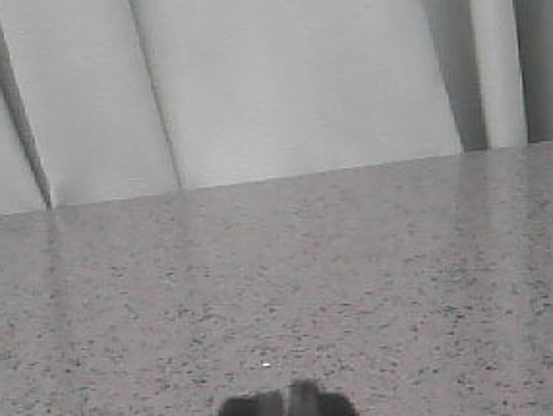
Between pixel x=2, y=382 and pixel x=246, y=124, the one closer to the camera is pixel x=2, y=382.
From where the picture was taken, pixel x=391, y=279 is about 17.2 inches away.
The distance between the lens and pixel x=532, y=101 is 25.5 inches.
